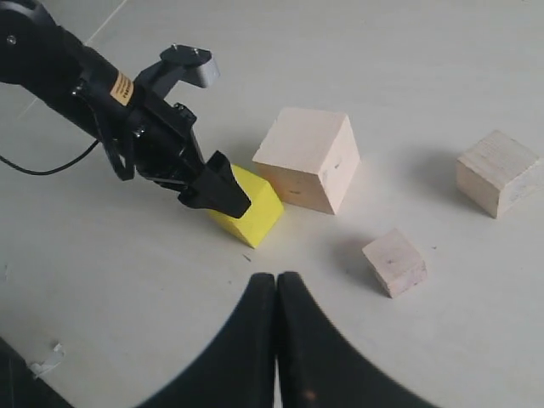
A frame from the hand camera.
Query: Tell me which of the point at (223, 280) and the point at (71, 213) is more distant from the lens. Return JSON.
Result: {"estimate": "point at (71, 213)"}
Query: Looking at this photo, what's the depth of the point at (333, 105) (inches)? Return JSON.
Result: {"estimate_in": 22.2}
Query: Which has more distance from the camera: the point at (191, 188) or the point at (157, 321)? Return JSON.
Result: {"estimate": "point at (157, 321)"}
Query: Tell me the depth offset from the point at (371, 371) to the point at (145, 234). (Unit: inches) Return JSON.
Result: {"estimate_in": 19.1}
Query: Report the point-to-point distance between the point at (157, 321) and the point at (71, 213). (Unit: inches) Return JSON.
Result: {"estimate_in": 10.1}
